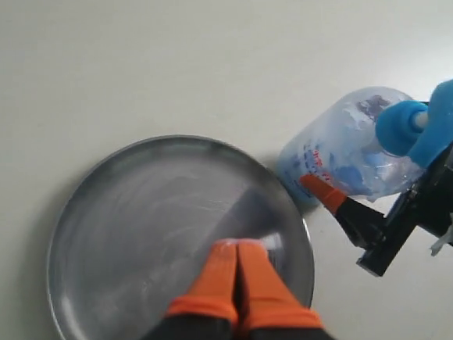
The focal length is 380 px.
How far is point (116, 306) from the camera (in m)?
0.348
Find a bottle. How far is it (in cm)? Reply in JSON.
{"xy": [375, 141], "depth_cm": 27.8}
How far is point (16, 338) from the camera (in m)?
0.319
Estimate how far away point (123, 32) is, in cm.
47.2
